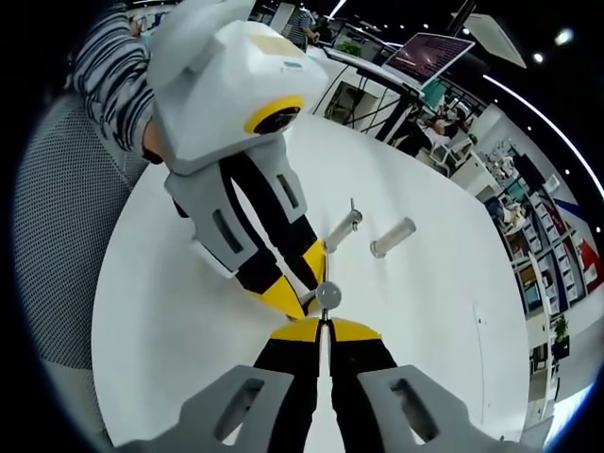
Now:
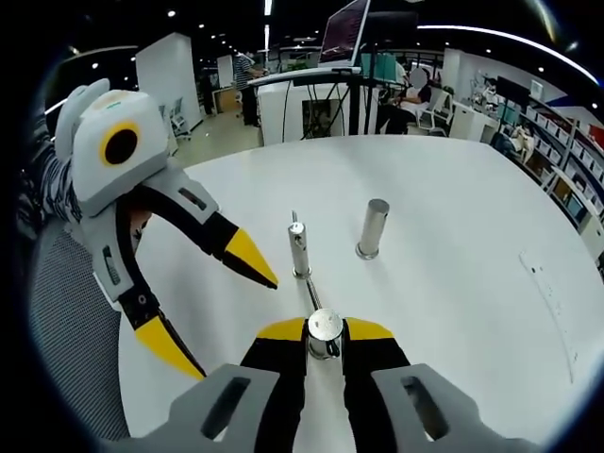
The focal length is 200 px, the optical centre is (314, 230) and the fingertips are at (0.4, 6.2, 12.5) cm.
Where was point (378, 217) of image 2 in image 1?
[406, 232]
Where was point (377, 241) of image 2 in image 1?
[391, 247]
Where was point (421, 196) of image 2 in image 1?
[423, 225]
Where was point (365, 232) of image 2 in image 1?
[386, 236]
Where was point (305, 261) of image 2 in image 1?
[340, 241]
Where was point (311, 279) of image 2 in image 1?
[333, 256]
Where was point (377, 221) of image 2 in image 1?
[403, 234]
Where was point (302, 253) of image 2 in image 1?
[345, 234]
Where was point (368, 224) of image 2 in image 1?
[393, 232]
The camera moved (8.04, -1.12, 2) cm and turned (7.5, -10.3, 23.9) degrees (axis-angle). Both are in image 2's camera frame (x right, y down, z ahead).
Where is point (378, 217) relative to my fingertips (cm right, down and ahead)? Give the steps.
Same point in image 1: (406, 232)
Lens distortion: too large to triangulate
Depth by eye ≈ 17.2 cm
Right of the camera ≈ 5.8 cm
Down from the camera ≈ -1.2 cm
Offset = (right, down, depth) − fingertips = (5.8, -1.2, 17.2) − (0.4, 6.2, 12.5) = (5.4, -7.4, 4.7) cm
Between the fingers? no
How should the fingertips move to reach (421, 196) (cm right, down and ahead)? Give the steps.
Same point in image 1: (423, 225)
Lens distortion: large, but it has little effect on this depth
Without the rotation = (423, 225) rotated by (-7.5, 10.3, -23.9) degrees = (465, 195)
Disparity in x = 465 − 421 = 44 px
Pixels from centre = 465 − 314 = 151 px
Depth = (focal length × move right − pixels from centre × move ahead) / disparity = (200 × 8.04 − 151 × 2) / 44 = (1608 − 302) / 44 = 1306 / 44 = 29.7 cm
Right of the camera ≈ 17.9 cm
Down from the camera ≈ -5.7 cm
Offset = (right, down, depth) − fingertips = (17.9, -5.7, 29.7) − (0.4, 6.2, 12.5) = (17.5, -11.9, 17.2) cm
Between the fingers? no
